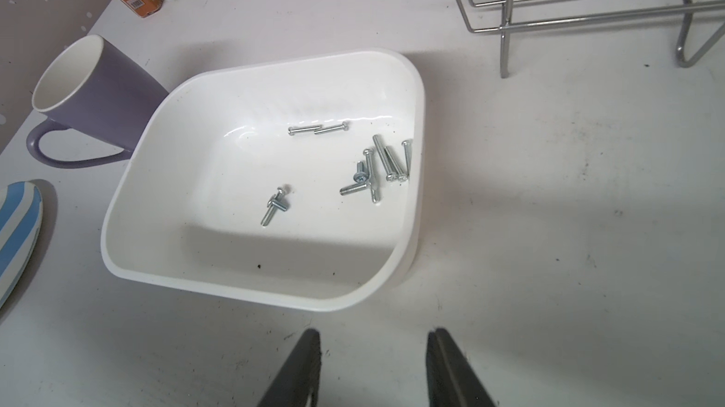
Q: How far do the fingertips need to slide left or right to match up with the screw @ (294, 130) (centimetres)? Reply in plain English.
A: The arm's lateral step to align the jaws with the screw @ (294, 130) is 7.5 centimetres left.
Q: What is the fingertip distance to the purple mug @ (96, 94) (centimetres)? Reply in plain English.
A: Measured from the fingertips, the purple mug @ (96, 94) is 31.7 centimetres away.
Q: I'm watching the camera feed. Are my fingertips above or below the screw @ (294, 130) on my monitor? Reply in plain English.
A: In the picture, the fingertips are below the screw @ (294, 130).
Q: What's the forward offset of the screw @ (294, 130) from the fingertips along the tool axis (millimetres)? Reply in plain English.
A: To be level with the screw @ (294, 130), the gripper must still advance 216 millimetres.
